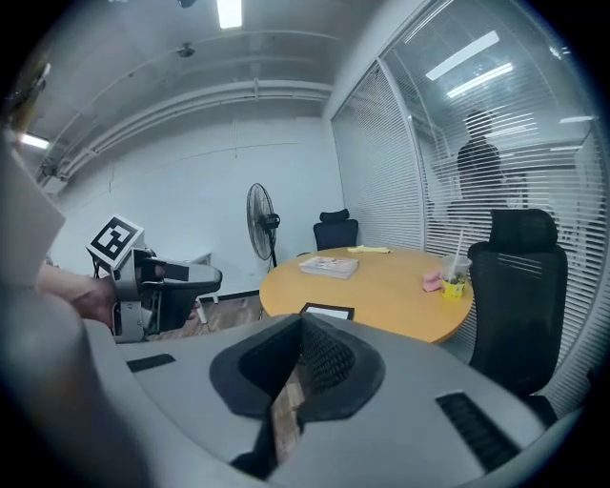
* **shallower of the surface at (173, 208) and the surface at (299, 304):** the surface at (299, 304)
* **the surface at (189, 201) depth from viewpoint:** 165 centimetres
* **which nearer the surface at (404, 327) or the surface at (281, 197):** the surface at (404, 327)
